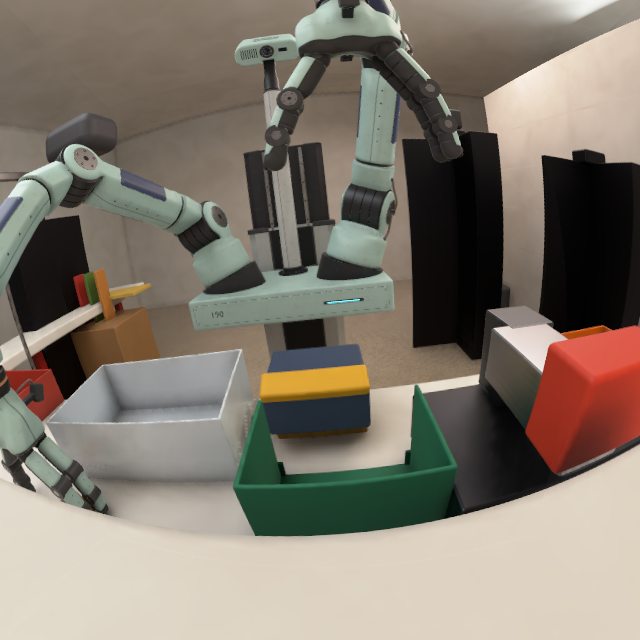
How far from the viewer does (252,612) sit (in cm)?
6.3

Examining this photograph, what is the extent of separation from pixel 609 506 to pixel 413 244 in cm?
211.1

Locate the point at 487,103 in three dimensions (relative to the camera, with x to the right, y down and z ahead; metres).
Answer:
(1.515, -1.958, 2.088)

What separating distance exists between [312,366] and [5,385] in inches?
16.51

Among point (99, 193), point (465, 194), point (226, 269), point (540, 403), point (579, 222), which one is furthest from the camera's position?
point (465, 194)

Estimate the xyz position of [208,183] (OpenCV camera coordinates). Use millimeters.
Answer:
(-1525, -1867, 3843)

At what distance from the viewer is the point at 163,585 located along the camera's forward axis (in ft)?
0.227

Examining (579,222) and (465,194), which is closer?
(579,222)

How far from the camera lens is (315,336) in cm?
109.0

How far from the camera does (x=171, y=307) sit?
4333 mm

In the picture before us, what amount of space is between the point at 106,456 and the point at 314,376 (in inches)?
12.99

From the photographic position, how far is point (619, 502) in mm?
66

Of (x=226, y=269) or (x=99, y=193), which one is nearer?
(x=99, y=193)

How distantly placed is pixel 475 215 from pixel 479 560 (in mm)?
1974

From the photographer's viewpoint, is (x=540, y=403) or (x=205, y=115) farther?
(x=205, y=115)

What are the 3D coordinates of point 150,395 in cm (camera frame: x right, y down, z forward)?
(-33.1, 14.7, 54.1)

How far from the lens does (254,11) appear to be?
145.5 cm

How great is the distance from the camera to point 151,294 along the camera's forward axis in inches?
172.50

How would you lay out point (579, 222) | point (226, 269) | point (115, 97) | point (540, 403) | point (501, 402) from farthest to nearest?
point (115, 97) → point (579, 222) → point (226, 269) → point (501, 402) → point (540, 403)

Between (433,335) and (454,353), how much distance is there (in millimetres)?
214

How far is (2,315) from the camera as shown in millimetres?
1856

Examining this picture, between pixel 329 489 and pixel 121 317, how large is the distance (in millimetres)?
1997

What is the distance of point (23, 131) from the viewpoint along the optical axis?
1.820m
